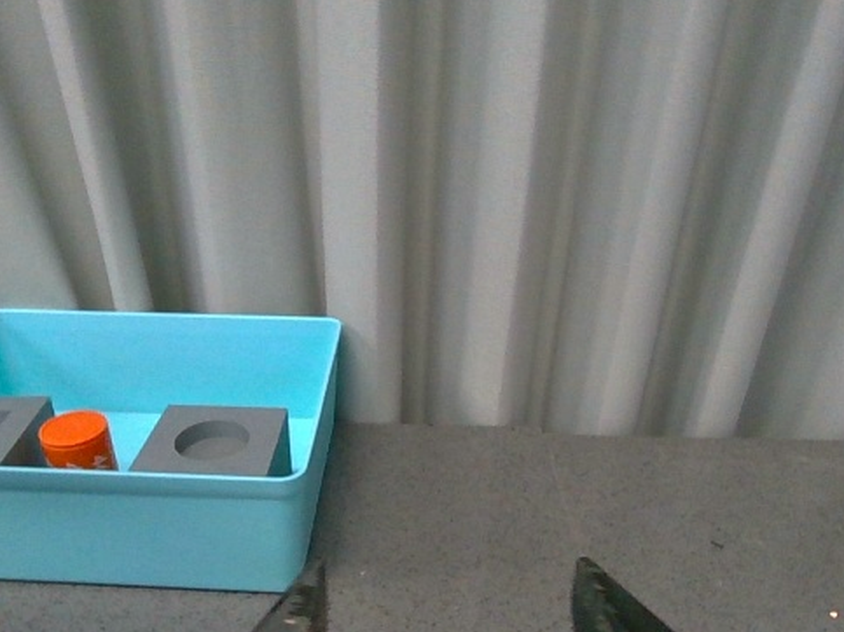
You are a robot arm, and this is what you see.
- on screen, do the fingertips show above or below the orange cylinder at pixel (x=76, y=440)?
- The fingertips appear below the orange cylinder at pixel (x=76, y=440) in the photo.
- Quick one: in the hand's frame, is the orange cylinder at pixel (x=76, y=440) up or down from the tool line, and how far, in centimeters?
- The gripper should go 17.7 centimeters down.
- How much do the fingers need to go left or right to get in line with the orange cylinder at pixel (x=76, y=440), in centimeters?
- Should be 21.3 centimeters left.
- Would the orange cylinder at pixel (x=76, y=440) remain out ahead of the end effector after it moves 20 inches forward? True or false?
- False.
